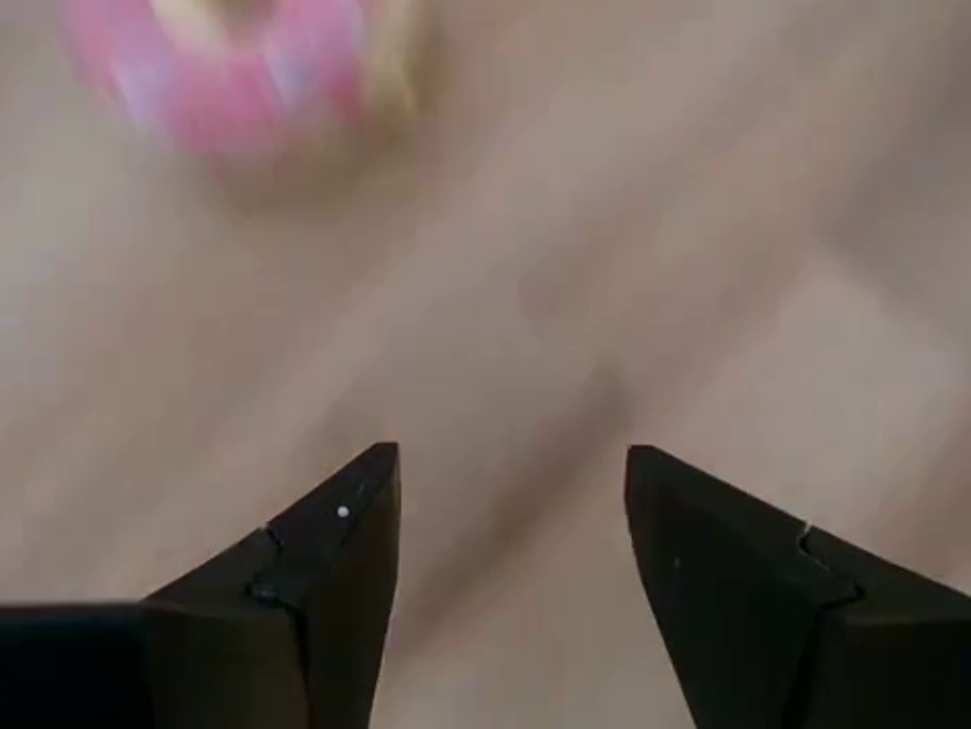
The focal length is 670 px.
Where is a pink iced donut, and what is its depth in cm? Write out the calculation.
Pixel: (219, 87)
Edge pixels: (83, 71), (363, 71)
Apparent size = 363 - 83 = 280 px
Physical size ~ 5.9 cm
Depth = focal length * physical size / apparent size = 670 * 5.9 / 280 = 14.1 cm
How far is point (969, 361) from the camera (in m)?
0.134
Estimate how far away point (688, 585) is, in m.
0.083
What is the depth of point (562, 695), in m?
0.133
